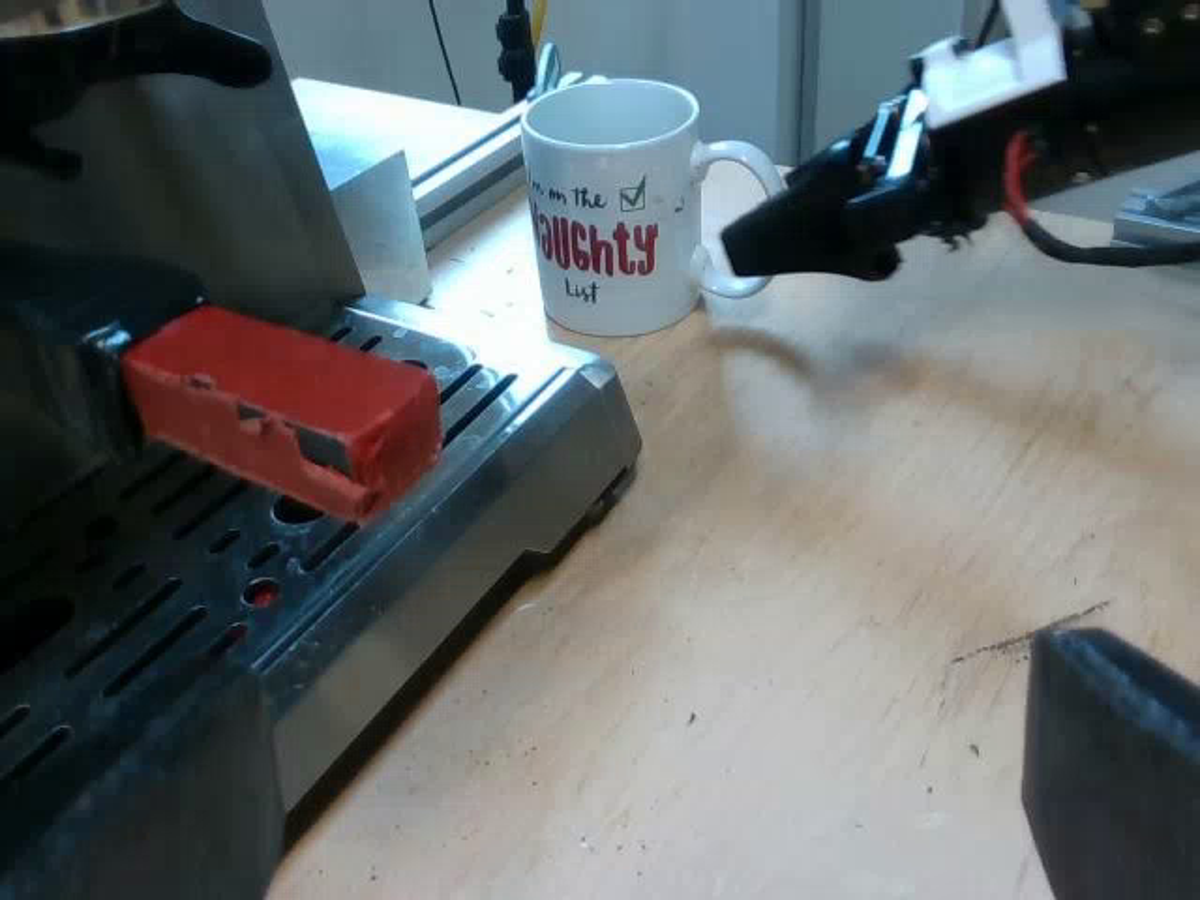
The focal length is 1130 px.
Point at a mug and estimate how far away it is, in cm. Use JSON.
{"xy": [619, 160], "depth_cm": 48.6}
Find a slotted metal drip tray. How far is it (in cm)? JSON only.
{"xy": [169, 561], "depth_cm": 35.0}
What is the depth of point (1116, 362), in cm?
49.9
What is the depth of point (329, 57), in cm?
153.6
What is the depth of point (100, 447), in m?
0.184
